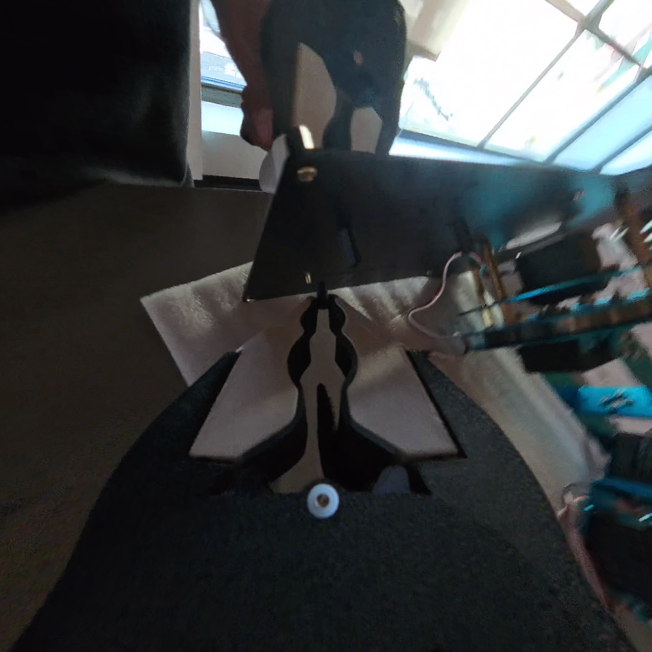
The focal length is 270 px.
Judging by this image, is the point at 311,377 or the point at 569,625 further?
the point at 311,377

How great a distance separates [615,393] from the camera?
0.206 meters

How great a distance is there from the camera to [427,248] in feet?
0.572

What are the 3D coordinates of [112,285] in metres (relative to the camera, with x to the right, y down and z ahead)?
(-0.124, -0.024, 0.158)

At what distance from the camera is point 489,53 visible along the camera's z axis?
1807 mm

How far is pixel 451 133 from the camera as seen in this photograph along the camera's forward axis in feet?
7.466

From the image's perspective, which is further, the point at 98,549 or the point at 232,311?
the point at 232,311

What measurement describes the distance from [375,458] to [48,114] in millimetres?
240

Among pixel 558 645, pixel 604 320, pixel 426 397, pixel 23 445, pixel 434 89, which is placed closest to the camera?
pixel 558 645

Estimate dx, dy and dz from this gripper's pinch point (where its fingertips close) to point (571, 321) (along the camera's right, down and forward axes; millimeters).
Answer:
(140, 12, 3)

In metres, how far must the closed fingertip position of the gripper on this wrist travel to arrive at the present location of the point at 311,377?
0.056

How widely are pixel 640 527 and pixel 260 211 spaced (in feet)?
1.121

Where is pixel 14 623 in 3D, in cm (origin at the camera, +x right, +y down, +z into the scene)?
(-11.3, 10.8, 9.9)

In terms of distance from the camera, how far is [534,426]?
0.774 ft

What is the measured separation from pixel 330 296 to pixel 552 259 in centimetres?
16.5

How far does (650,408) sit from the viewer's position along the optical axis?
183 millimetres

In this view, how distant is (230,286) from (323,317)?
0.067 m

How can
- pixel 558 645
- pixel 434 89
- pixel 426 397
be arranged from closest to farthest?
pixel 558 645, pixel 426 397, pixel 434 89

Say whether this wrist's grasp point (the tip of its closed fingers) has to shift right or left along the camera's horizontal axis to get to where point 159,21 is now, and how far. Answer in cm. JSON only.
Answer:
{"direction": "left", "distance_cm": 10.0}

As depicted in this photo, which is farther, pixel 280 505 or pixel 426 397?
pixel 426 397

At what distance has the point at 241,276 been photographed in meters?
0.189

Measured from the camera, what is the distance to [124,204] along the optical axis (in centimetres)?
18.0

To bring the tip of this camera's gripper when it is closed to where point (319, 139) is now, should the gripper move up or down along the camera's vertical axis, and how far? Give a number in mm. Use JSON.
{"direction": "up", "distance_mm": 81}

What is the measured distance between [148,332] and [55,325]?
0.041 m

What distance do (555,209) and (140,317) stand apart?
24.6 cm

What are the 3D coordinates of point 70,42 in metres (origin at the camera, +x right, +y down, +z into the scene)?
(-0.135, -0.150, 0.145)

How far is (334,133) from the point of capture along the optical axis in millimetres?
151
